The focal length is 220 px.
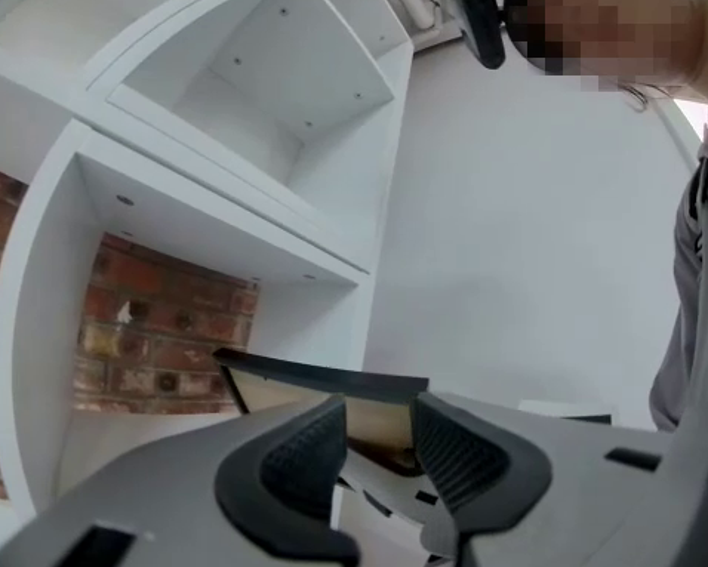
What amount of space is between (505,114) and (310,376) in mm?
906

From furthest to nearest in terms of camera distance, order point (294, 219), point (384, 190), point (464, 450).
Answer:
point (384, 190) → point (294, 219) → point (464, 450)

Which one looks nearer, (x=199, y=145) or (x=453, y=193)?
(x=199, y=145)

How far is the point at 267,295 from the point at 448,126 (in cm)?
81.1

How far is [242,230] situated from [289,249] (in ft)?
0.135

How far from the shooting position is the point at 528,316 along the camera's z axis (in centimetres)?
39.3

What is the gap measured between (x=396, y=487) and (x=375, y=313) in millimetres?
532

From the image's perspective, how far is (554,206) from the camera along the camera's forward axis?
0.402m

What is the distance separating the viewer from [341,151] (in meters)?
0.358

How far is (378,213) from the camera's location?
11.00 inches

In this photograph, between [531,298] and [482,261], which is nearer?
[531,298]

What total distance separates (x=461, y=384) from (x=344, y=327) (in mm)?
364

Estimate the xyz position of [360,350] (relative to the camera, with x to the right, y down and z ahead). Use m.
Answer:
(0.007, 0.077, 0.253)

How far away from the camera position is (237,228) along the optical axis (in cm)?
14.8

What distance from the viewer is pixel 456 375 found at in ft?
1.491

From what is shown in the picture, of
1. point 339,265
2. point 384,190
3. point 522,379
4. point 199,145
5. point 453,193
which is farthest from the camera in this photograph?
point 453,193

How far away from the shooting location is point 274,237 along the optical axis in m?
0.170

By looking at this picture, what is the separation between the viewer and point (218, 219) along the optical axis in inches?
5.43

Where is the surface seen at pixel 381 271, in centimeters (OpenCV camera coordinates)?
(8.1, -3.6, 66.3)

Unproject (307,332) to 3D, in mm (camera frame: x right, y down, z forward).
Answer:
(-60, 62, 283)

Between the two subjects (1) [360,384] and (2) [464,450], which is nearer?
(2) [464,450]

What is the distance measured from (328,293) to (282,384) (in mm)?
129

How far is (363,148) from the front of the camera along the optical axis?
32.4 cm
